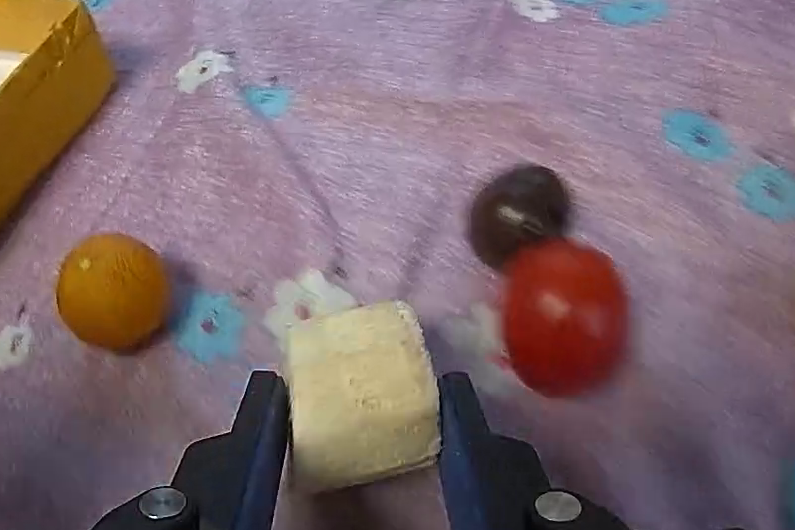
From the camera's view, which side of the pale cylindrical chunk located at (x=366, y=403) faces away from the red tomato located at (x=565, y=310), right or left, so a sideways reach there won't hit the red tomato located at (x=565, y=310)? left
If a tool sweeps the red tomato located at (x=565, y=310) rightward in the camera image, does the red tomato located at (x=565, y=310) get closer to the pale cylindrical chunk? no
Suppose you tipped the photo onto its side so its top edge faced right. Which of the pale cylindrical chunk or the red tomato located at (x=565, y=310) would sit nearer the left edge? the pale cylindrical chunk
